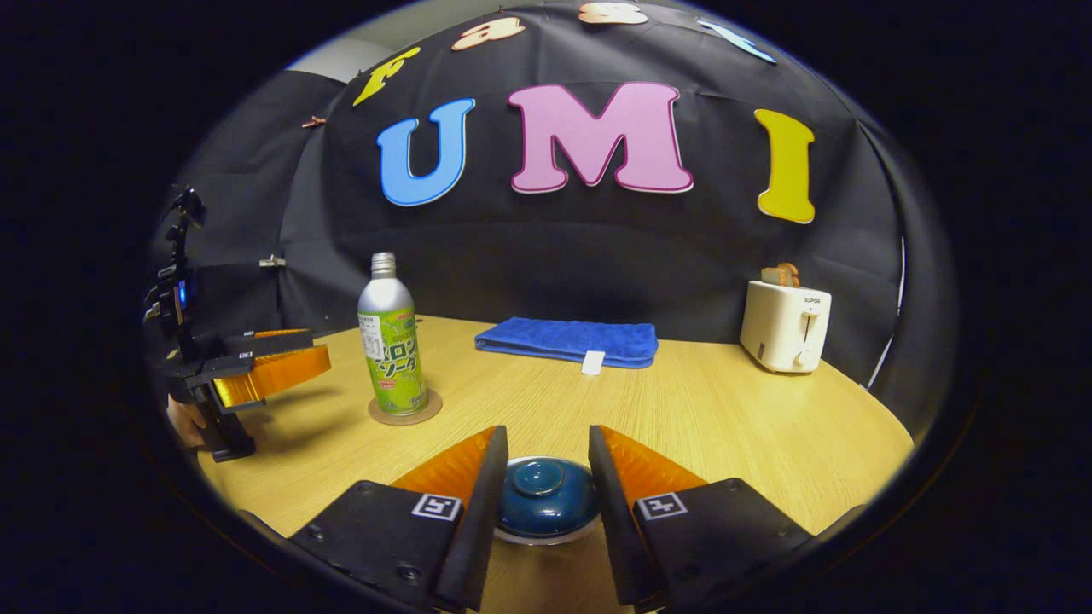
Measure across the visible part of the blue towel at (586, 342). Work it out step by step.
Real span ≈ 38.1 cm
Opposite edges: (475, 338), (657, 346)
Span in the image = sqrt((657 - 475)^2 + (346 - 338)^2) = 182 px
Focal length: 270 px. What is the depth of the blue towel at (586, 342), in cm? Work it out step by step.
Depth = focal length * real span / span in the image = 270 * 38.1 / 182 = 56.5 cm
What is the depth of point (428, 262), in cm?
73.0
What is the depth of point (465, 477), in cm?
8.8
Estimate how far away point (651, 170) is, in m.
0.467
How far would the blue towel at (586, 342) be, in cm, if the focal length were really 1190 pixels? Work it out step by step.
Depth = focal length * real span / span in the image = 1190 * 38.1 / 182 = 249.1 cm
